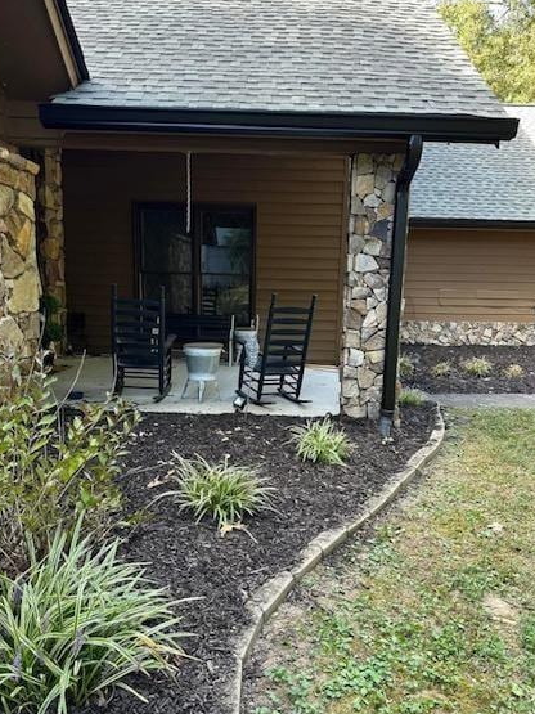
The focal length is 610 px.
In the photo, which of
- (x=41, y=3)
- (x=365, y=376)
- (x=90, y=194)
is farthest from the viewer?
(x=90, y=194)

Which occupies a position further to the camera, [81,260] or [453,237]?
[453,237]

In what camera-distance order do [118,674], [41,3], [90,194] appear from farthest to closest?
[90,194] → [41,3] → [118,674]

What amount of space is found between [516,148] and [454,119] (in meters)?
9.22

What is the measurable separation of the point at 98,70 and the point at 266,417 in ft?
11.1

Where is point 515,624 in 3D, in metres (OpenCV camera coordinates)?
(1.12, 1.21, 2.73)

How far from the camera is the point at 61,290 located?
24.8ft

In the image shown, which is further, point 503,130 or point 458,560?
point 503,130

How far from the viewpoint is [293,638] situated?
8.20 ft

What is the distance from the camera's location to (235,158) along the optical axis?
824 cm

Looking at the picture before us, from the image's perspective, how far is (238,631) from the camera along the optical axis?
2.42 m

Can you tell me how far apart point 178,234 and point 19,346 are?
16.0 ft

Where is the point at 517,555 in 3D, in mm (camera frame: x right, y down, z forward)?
(1391, 1102, 3371)

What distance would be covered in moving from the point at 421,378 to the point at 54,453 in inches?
215

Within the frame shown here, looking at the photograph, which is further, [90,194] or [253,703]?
[90,194]

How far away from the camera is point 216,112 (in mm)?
4803

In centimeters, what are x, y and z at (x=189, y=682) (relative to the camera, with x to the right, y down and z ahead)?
(-27, 113, 210)

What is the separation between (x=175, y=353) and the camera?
8.45 meters

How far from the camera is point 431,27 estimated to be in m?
6.68

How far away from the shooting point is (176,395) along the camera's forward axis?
5957 mm

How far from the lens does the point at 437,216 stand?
33.8 feet

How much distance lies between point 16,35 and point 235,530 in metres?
3.79

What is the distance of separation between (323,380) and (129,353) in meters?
2.41
